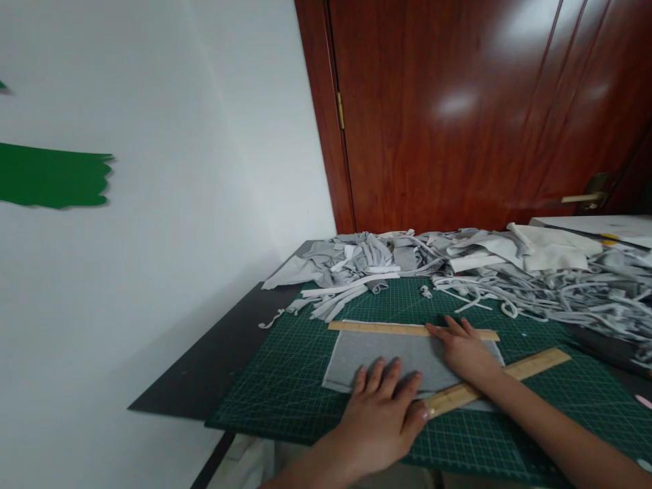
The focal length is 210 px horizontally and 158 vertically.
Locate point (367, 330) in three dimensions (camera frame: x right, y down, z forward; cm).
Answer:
(8.8, 23.7, 43.1)

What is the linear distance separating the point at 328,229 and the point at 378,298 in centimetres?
59.0

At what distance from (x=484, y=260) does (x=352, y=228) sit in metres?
0.556

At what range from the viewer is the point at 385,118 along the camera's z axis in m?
0.706

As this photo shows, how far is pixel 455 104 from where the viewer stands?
622 millimetres

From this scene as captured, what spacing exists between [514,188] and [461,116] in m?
0.374

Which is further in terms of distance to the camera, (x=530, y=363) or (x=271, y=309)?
(x=271, y=309)

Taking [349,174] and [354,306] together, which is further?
[349,174]

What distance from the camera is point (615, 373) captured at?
27.0cm

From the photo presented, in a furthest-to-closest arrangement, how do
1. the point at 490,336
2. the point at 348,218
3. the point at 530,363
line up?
the point at 348,218 → the point at 490,336 → the point at 530,363

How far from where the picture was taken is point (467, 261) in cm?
51.1

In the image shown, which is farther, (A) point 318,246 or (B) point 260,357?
(A) point 318,246

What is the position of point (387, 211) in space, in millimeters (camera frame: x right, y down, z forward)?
(263, -186, 881)

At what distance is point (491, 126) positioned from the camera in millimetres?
627

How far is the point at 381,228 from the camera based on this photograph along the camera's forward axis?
936 mm

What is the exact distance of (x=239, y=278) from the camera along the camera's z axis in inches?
37.32

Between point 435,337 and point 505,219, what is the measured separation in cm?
72.1

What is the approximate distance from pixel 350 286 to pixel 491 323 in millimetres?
329

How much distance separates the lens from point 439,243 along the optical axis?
2.141ft

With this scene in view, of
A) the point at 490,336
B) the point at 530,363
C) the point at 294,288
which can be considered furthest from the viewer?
the point at 294,288

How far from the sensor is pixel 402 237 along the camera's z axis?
71.1cm

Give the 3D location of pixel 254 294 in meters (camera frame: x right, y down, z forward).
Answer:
(-0.197, 0.190, 0.638)

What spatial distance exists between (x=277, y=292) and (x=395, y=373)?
394 mm
